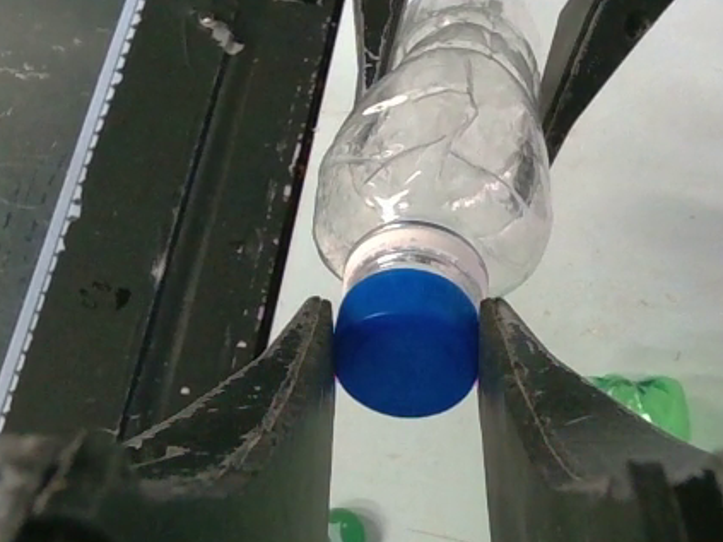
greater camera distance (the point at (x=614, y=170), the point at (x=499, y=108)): point at (x=614, y=170)
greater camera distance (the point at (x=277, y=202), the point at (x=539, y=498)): point at (x=277, y=202)
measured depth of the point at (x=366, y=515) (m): 0.405
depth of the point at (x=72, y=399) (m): 0.405
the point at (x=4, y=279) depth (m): 0.421
